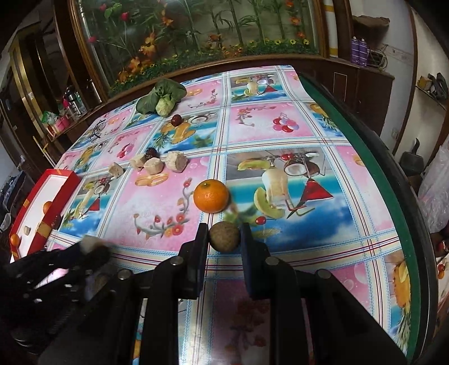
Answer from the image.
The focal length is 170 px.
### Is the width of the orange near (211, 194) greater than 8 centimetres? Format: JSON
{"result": false}

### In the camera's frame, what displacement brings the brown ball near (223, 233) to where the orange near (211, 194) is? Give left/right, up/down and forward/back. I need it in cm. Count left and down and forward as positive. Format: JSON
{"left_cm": 1.0, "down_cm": -2.3, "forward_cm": 3.6}

